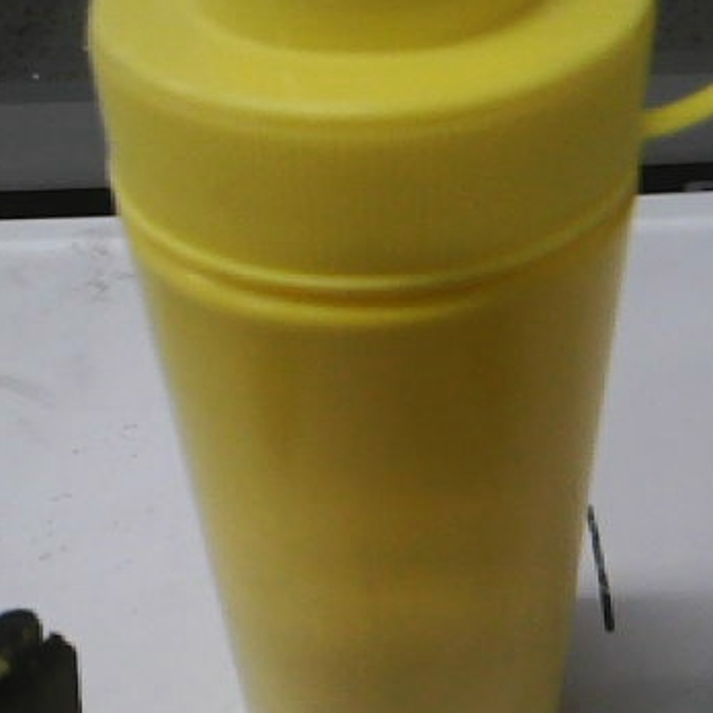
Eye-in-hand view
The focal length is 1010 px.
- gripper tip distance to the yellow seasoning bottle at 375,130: 2.4 inches.
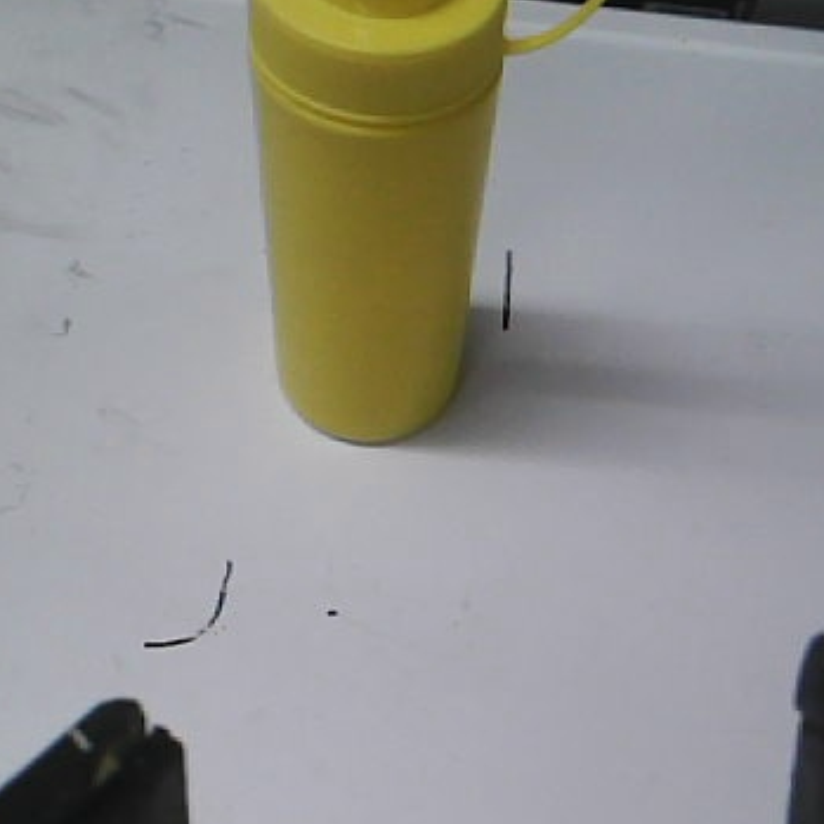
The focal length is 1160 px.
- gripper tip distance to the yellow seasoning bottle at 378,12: 7.5 inches.
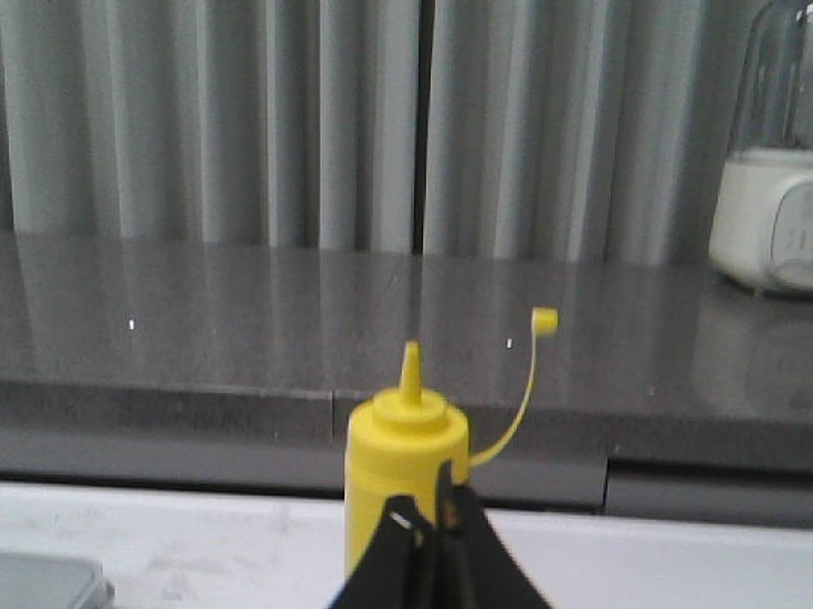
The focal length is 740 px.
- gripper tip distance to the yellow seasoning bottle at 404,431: 9.4 inches.
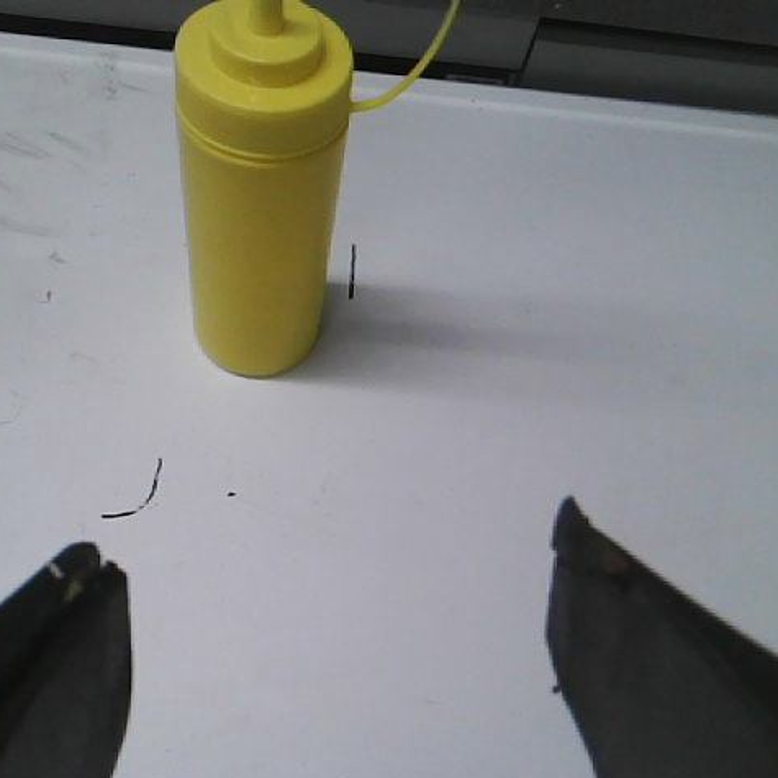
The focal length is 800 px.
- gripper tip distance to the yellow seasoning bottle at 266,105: 7.3 inches.
